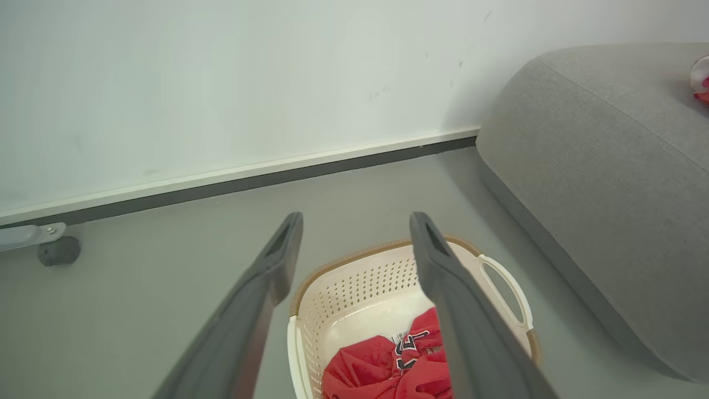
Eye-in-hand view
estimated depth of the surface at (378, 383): 34 cm
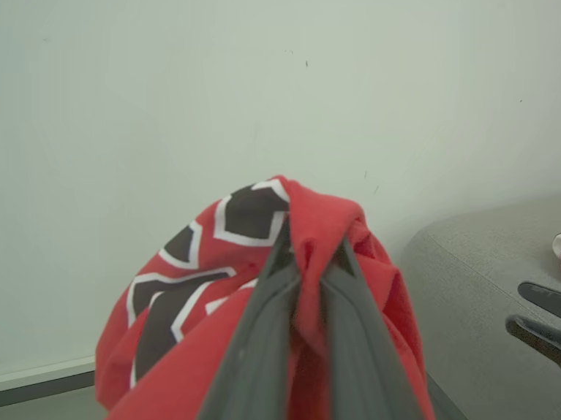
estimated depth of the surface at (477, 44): 66 cm
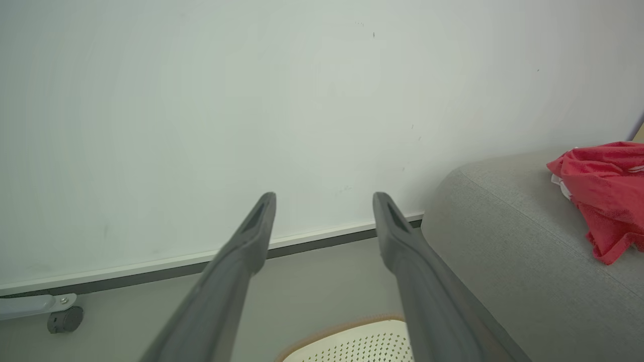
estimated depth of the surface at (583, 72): 72 cm
